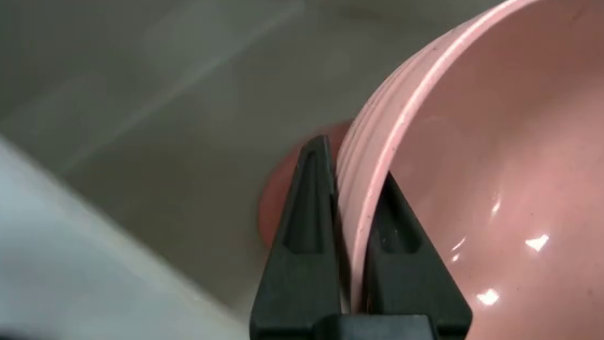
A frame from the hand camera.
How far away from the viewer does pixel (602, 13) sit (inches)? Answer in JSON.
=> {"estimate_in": 4.0}
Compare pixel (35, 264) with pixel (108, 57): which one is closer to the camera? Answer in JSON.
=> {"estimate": "pixel (35, 264)"}
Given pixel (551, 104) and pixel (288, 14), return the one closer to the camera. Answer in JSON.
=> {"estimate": "pixel (551, 104)"}
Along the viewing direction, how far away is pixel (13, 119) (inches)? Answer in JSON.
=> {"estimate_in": 19.0}
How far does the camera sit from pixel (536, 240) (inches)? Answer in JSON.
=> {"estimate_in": 6.2}
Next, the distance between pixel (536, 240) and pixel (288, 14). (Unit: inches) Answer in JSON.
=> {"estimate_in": 23.4}
